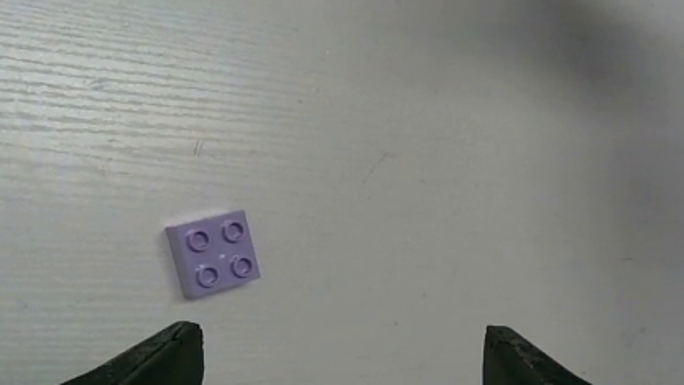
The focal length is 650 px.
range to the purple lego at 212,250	0.280 metres
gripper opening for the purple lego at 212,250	0.034 metres
